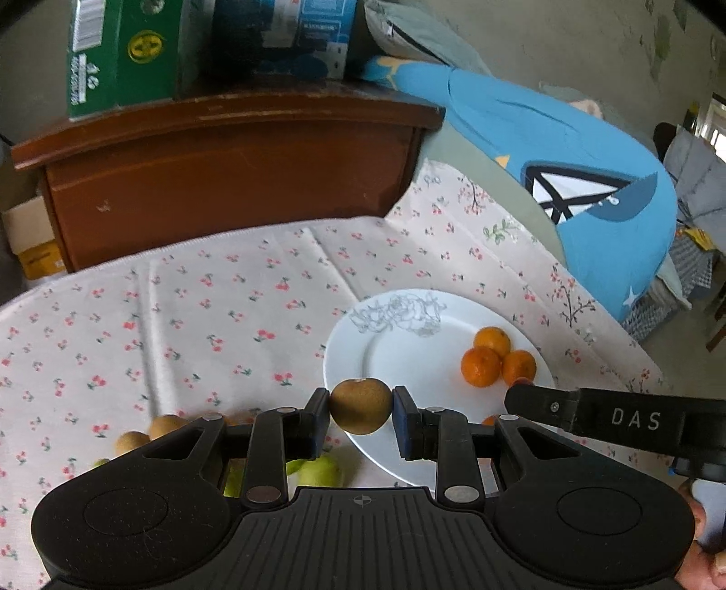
* **the spot at [402, 544] z distance from camera:** 5 cm
* **measured depth of the spot at [542, 382]:** 28 cm
* **dist the spot at [453, 81] to the spot at [402, 544]:** 46 cm
* **camera range to the spot at [249, 101]:** 27 cm
* **farther object (the spot at [160, 339] | the spot at [80, 398]):** the spot at [160, 339]
